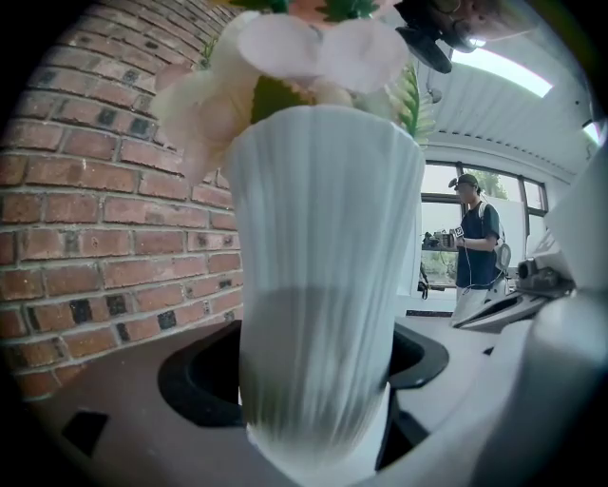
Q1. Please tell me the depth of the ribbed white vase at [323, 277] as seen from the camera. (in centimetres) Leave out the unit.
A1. 5.1

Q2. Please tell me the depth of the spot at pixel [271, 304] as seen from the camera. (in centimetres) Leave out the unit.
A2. 5.5

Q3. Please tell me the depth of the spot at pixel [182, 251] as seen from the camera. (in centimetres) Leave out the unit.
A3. 26.9

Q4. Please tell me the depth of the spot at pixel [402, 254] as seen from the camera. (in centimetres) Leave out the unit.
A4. 5.6

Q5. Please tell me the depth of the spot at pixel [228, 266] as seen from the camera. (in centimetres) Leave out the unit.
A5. 39.0

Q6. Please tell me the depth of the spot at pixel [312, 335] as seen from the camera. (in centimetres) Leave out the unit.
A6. 5.1

